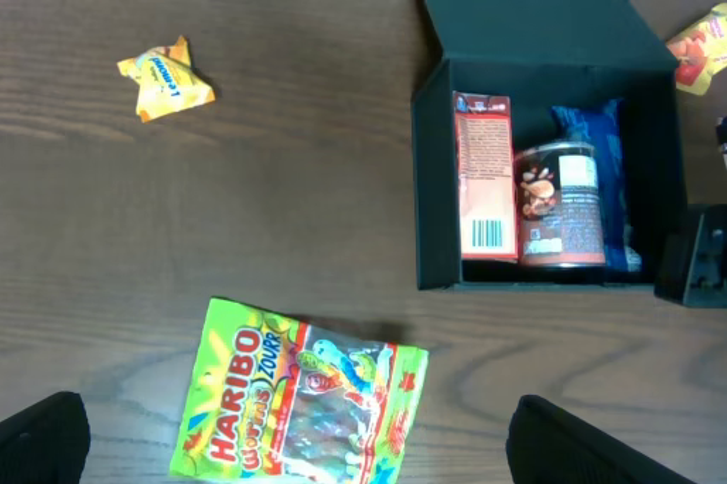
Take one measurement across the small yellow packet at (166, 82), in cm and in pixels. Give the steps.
True size ≈ 5.8 cm
Edges: (153, 49), (178, 110)
Size in the image = √((178 - 153)² + (110 - 49)²) = 66 px
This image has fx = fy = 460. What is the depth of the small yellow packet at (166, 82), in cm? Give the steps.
Distance from the camera = focal length · true size / size in the image = 460 · 5.8 / 66 = 40.4 cm
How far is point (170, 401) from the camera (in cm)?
38.6
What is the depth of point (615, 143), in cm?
40.4
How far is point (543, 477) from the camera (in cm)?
8.3
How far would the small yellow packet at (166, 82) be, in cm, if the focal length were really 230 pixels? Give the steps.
Distance from the camera = focal length · true size / size in the image = 230 · 5.8 / 66 = 20.2 cm
